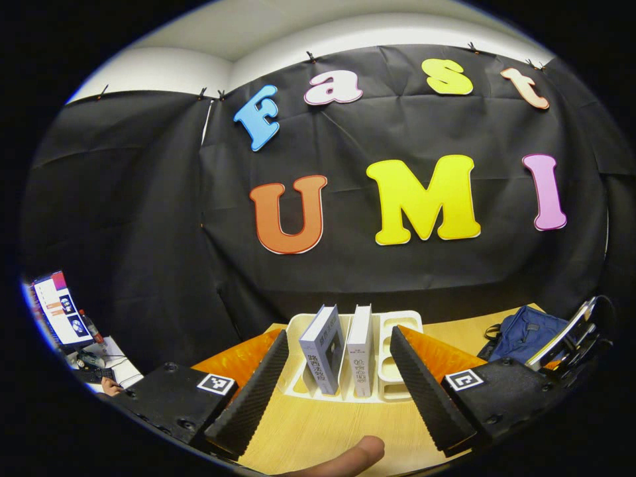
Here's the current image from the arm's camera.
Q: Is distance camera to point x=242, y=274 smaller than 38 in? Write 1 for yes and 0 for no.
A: 1
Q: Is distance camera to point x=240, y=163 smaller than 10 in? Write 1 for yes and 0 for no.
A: 0
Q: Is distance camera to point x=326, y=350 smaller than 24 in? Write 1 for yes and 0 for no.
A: 1
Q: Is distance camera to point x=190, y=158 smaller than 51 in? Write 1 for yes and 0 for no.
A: 1
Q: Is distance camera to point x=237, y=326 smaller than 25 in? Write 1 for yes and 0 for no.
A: 0
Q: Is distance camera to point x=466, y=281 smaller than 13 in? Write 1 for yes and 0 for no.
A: 0
